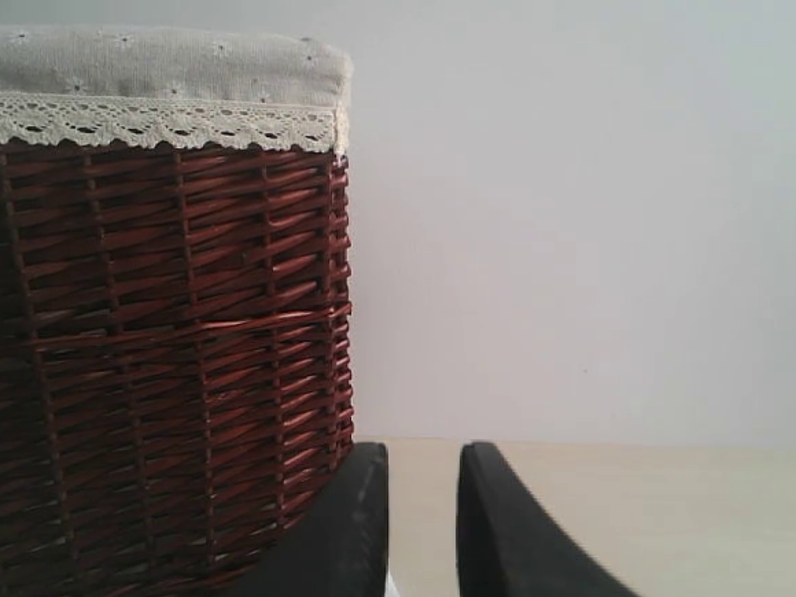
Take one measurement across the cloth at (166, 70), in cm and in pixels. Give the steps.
Real size: about 4.9 cm
Opposite edges: (165, 140), (168, 28)
Apparent size = sqrt((168 - 165)^2 + (140 - 28)^2) = 112 px
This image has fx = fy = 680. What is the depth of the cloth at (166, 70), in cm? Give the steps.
Depth = focal length * real size / apparent size = 680 * 4.9 / 112 = 29.8 cm
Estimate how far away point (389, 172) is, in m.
0.576
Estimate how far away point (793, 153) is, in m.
0.551
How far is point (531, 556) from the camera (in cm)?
8.0
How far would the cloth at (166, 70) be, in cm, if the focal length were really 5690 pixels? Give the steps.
Depth = focal length * real size / apparent size = 5690 * 4.9 / 112 = 248.9 cm
